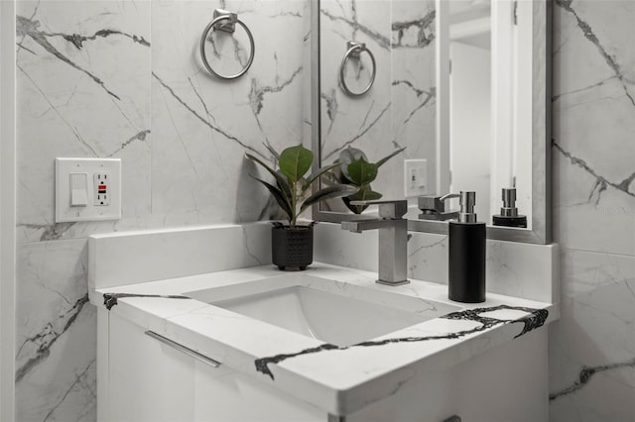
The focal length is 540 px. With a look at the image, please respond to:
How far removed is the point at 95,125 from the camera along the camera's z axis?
1156 mm

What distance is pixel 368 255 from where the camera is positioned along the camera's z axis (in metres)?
1.34

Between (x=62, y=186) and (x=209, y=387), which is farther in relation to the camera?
(x=62, y=186)

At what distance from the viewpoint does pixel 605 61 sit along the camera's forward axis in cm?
96

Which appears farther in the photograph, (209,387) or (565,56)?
(565,56)

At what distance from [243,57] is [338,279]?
2.04 ft

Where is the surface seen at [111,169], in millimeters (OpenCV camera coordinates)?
(-449, -90, 1175)

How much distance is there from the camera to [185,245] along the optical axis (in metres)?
1.27

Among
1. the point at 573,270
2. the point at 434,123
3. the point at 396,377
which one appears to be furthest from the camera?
the point at 434,123

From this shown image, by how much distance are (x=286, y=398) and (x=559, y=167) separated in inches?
26.6

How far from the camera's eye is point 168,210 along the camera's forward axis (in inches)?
50.2

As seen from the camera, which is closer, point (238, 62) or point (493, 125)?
point (493, 125)

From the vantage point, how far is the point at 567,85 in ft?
3.31

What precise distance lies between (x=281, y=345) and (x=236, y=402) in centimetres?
12

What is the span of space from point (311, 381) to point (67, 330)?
0.71 meters

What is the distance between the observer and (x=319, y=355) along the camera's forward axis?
729 millimetres

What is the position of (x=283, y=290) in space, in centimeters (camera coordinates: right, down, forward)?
(-8, 19, 130)

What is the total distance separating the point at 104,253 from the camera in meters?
1.15

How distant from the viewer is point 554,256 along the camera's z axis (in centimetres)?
101

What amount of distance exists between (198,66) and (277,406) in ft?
2.89

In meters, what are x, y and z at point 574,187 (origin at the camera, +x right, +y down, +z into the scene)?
(0.48, -0.04, 1.00)

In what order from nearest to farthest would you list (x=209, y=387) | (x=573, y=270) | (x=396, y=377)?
(x=396, y=377), (x=209, y=387), (x=573, y=270)

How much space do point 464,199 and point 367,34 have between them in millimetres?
581
